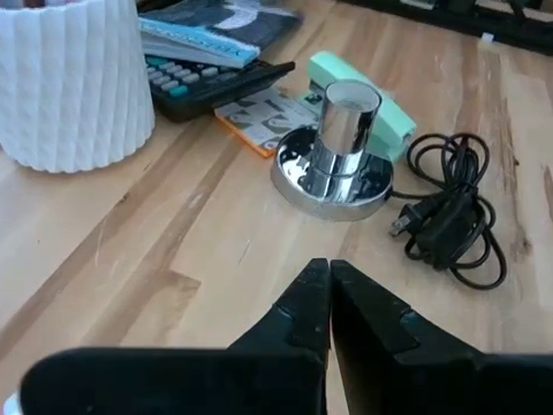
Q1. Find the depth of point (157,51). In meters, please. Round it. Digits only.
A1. 0.38

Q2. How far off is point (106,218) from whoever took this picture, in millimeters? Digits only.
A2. 265

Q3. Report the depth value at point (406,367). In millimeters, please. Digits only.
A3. 51

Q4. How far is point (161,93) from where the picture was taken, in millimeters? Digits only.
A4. 332

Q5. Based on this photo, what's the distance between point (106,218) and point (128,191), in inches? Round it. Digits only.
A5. 1

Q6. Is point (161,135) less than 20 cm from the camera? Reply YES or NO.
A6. NO.

